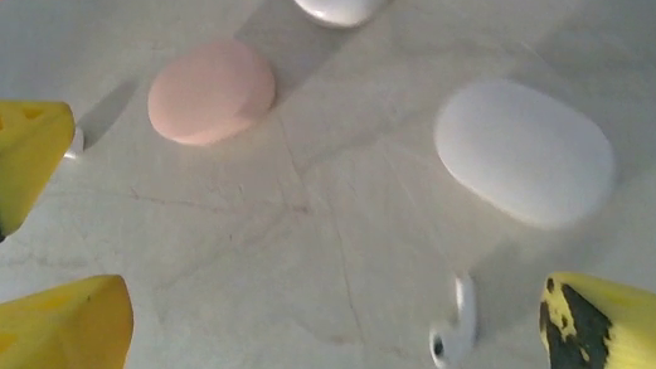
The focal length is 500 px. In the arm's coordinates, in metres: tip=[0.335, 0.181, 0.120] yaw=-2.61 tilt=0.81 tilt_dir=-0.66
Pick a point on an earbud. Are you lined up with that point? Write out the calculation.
Earbud: at (451, 339)
Going straight down, the gripper lands at: (434, 277)
Error right in the image ≈ 0.006 m
Error up in the image ≈ -0.020 m
Image right, in the arm's axes = (cos(yaw), sin(yaw)) = (cos(-2.61), sin(-2.61)) = (-0.862, -0.507)
Image up, in the arm's axes = (-sin(yaw), cos(yaw)) = (0.507, -0.862)
Move = error right * image right + error up * image up = 0.006 * (-0.862, -0.507) + (-0.020) * (0.507, -0.862) = (-0.015, 0.014) m
Target = tip + move = (0.335, 0.181) + (-0.015, 0.014) = (0.320, 0.195) m
Distance to move = sqrt((-0.015)^2 + 0.014^2) = 0.021 m
Lined up (within 0.02 m)? 0.021 >= 0.02, so no
